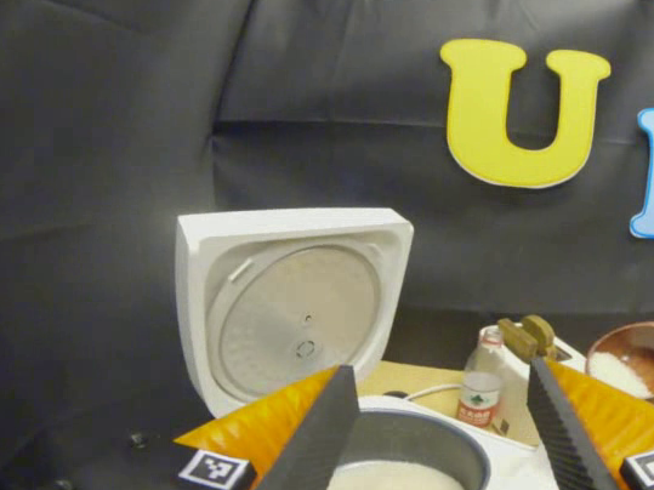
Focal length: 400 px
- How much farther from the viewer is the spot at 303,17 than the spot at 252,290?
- Approx. 47.0 cm.
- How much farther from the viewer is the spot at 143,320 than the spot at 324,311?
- Approx. 32.3 cm.
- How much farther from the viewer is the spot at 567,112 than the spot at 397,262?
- Approx. 18.3 cm.
